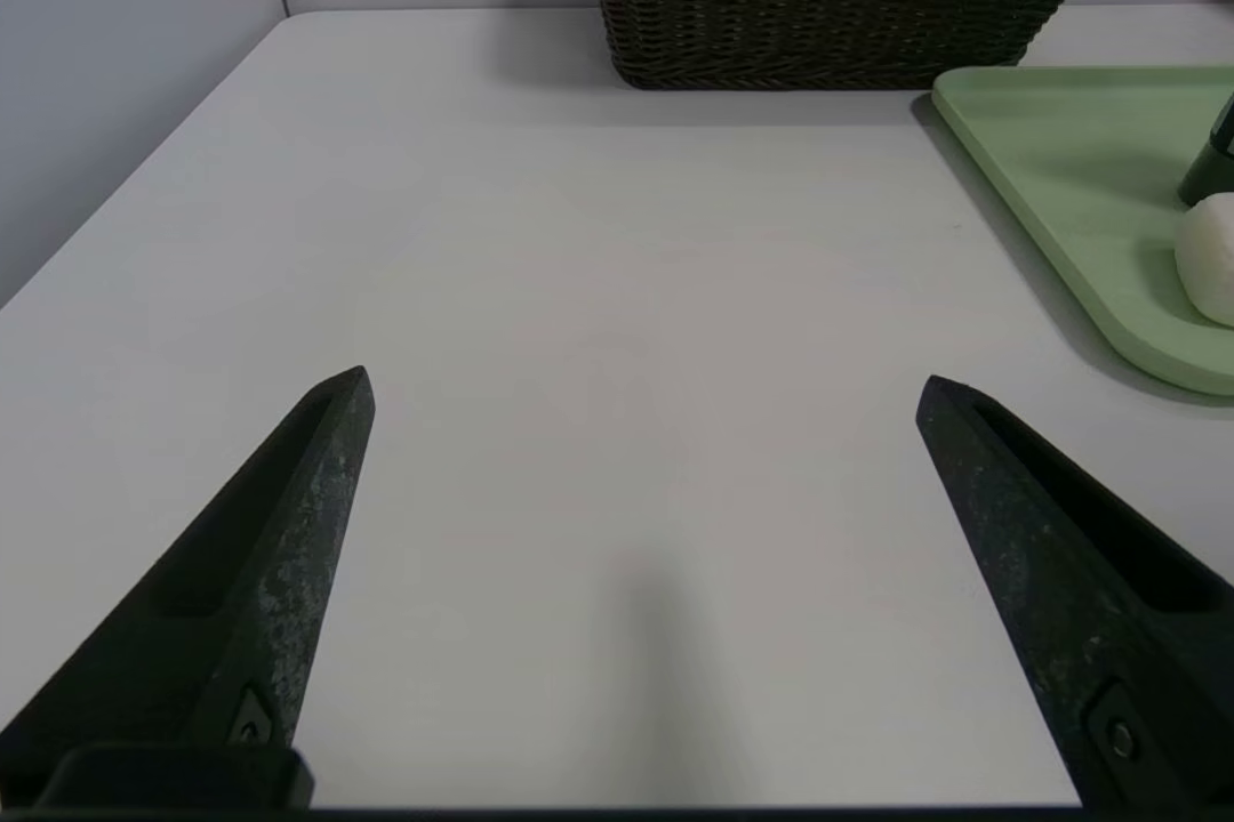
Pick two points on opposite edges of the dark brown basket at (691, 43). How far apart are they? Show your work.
Actual span ≈ 23.3 cm
Edges: (609, 44), (1026, 44)
Apparent span = 1026 - 609 = 417 px
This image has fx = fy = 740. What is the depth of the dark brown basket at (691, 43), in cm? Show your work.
Distance from the camera = focal length × actual span / apparent span = 740 × 23.3 / 417 = 41.3 cm
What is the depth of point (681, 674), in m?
0.179
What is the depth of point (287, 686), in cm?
8.5
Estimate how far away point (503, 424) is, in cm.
24.1
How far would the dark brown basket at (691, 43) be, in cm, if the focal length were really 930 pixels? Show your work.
Distance from the camera = focal length × actual span / apparent span = 930 × 23.3 / 417 = 52.0 cm
